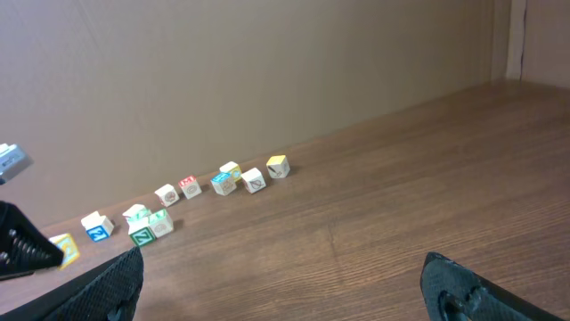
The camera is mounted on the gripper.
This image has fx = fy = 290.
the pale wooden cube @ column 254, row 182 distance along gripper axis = 372 millimeters.
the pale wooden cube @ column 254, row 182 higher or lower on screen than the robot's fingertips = Higher.
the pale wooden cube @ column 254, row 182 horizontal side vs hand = Left.
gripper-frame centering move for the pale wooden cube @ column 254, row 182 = 51 millimeters to the left, then 174 millimeters down.
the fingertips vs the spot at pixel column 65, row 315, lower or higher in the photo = Higher.
